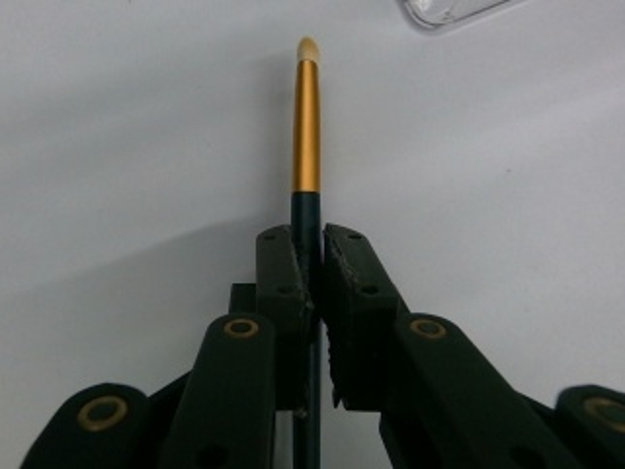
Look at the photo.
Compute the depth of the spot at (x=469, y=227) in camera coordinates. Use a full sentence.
The distance between the lens and the spot at (x=469, y=227) is 12.9 cm.

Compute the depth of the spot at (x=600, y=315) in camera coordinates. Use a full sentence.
The distance between the lens and the spot at (x=600, y=315) is 13.0 cm.

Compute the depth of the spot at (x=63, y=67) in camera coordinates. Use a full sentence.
The distance between the lens and the spot at (x=63, y=67) is 12.2 cm.

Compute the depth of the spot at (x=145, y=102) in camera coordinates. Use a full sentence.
The distance between the lens and the spot at (x=145, y=102) is 12.3 cm.

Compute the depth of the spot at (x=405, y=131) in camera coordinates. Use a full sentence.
The distance between the lens and the spot at (x=405, y=131) is 13.1 cm.

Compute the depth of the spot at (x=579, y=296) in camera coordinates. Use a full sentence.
The distance between the lens and the spot at (x=579, y=296) is 13.0 cm.

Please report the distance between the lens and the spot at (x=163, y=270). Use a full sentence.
The distance between the camera and the spot at (x=163, y=270) comes out to 11.7 cm.

